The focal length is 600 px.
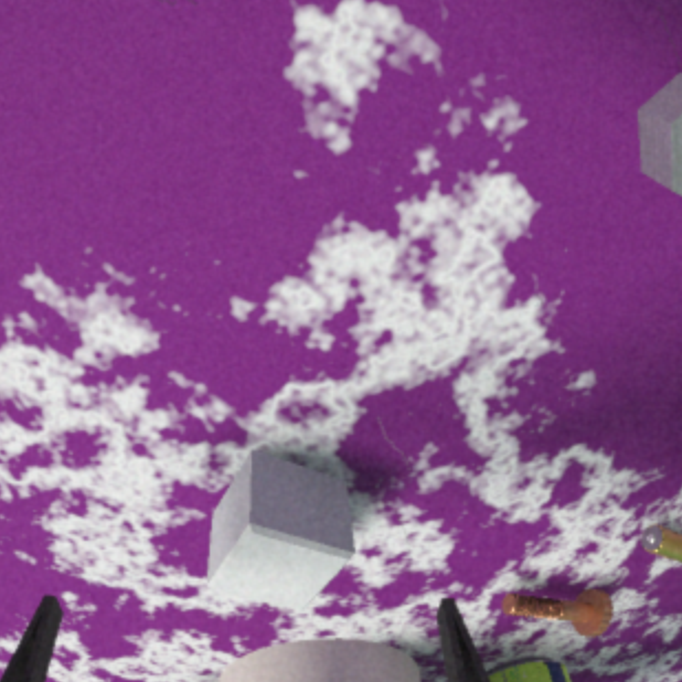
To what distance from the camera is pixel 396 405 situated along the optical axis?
0.15m

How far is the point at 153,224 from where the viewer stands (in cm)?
12.1

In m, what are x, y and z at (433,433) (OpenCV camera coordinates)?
(0.025, 0.025, 0.159)

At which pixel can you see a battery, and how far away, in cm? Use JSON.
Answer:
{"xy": [678, 548], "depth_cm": 19.0}

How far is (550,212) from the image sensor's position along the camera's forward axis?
128 mm

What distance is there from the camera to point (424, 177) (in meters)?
0.12

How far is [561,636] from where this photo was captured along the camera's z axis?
23.3cm

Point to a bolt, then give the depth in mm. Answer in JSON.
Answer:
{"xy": [585, 612], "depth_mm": 201}

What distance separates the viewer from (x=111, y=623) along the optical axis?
0.647 feet

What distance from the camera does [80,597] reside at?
0.19 meters

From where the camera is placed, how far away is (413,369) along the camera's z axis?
14.7cm

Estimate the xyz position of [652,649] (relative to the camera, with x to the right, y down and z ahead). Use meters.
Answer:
(0.170, 0.158, 0.259)

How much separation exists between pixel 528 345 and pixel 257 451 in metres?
0.08

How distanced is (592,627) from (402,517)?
0.329 feet

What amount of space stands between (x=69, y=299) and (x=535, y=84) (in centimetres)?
11.2

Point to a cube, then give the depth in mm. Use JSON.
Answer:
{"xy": [279, 533], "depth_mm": 135}
